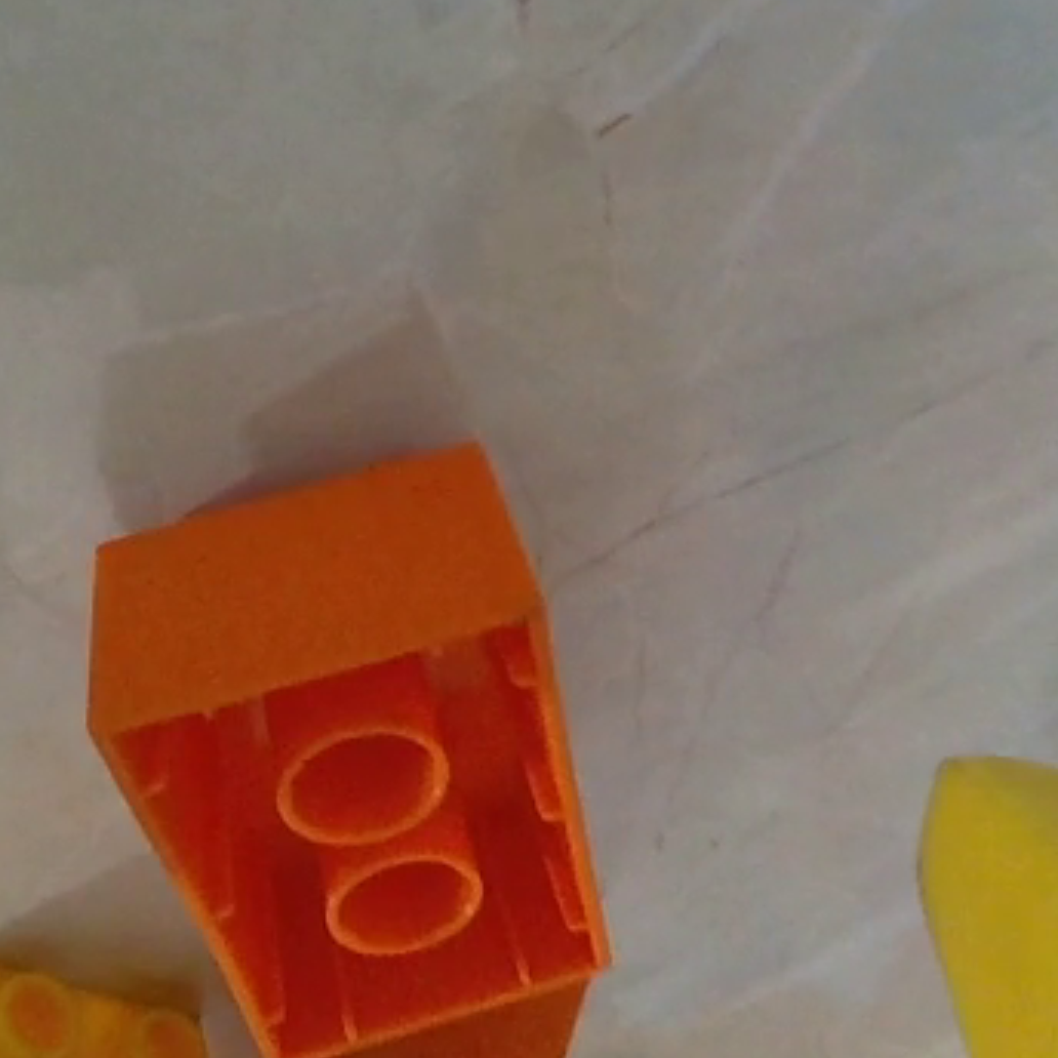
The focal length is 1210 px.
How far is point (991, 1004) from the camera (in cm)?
8.3
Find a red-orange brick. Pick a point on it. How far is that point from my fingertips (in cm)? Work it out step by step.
Where the fingertips would meet: pixel (447, 823), depth ≈ 9.3 cm
Red-orange brick: pixel (318, 644), depth ≈ 8.4 cm
Forward = object depth - fingertip depth = 8.4 - 9.3 = -0.9 cm
Right of the fingertips ≈ -0.9 cm
Down from the fingertips ≈ -1.6 cm
Straight-line distance = sqrt(forward^2 + right^2 + down^2) = sqrt((-0.9)^2 + (-0.9)^2 + (-1.6)^2) = 2.0 cm
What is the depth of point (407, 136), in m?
0.087
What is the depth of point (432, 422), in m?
0.101
